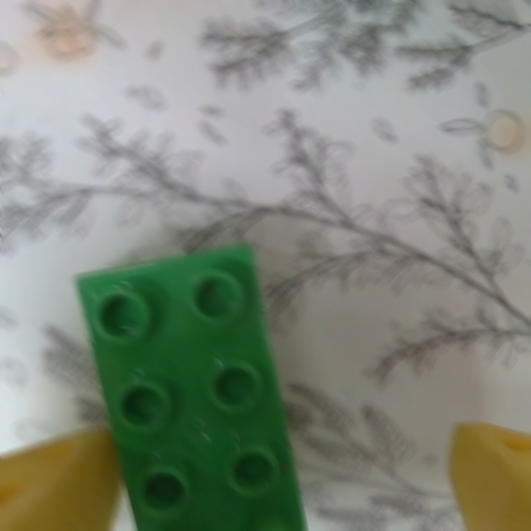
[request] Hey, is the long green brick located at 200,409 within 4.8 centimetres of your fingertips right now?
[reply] Yes.
